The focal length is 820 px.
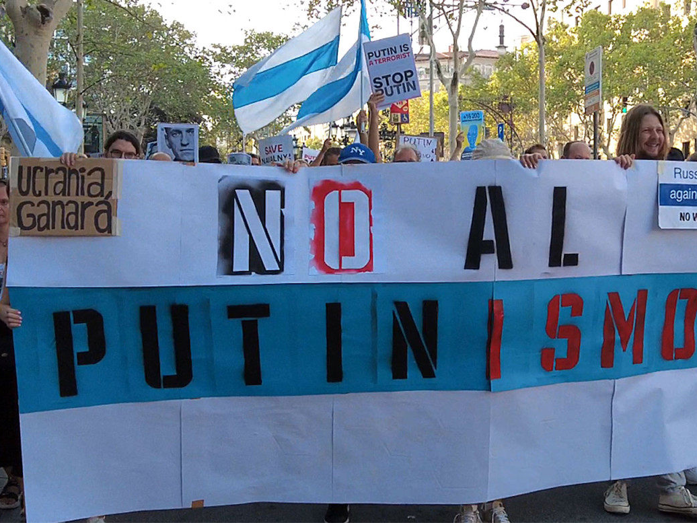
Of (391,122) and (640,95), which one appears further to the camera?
(640,95)

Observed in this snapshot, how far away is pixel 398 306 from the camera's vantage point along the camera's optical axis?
3669 millimetres

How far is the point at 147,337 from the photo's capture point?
3481 mm

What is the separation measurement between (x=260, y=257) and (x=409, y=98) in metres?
4.90

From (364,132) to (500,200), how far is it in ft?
12.0

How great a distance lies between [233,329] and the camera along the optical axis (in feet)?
11.7

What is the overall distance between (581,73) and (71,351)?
43.8 metres

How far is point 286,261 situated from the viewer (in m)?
3.58

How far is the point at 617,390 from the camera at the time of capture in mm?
3984

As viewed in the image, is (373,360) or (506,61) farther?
(506,61)

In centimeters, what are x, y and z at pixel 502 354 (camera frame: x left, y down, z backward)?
(-70, 42, -374)

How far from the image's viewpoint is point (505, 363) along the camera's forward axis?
375 cm

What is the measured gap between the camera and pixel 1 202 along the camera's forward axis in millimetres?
3973

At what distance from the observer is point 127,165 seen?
3.39m

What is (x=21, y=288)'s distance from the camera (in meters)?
3.35

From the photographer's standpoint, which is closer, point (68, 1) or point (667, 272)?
point (667, 272)

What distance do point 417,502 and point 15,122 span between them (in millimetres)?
2442

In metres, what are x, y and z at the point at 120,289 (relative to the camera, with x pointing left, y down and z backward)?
(0.96, 0.12, -3.43)

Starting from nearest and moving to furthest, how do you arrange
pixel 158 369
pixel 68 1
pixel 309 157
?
1. pixel 158 369
2. pixel 68 1
3. pixel 309 157

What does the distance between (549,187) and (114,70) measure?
110 feet

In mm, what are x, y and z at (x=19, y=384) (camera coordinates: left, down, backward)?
(1354, 505, -3338)

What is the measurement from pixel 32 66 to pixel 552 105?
43.2 m

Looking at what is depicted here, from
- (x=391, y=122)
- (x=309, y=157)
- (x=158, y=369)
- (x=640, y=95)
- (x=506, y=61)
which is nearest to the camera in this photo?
(x=158, y=369)
